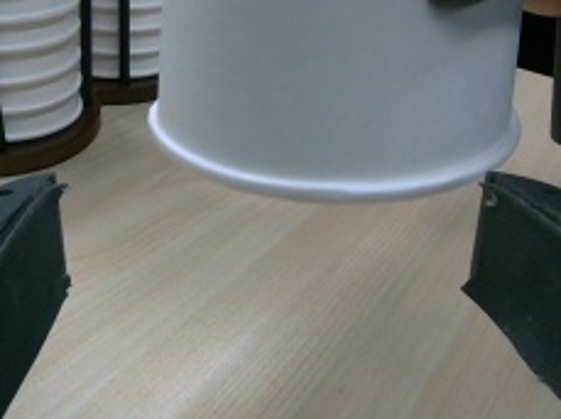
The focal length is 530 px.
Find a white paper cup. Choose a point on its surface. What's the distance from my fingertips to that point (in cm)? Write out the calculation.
Where the fingertips would meet: pixel (272, 197), depth ≈ 11.4 cm
White paper cup: pixel (336, 79), depth ≈ 9.2 cm
Forward = object depth − fingertip depth = 9.2 − 11.4 = -2.2 cm
Right of the fingertips ≈ 0.9 cm
Down from the fingertips ≈ -2.2 cm
Distance = √(forward² + right² + down²) = √((-2.2)² + 0.9² + (-2.2)²) = 3.2 cm
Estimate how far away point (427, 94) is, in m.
0.095
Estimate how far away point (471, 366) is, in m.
0.194
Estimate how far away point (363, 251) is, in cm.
24.3
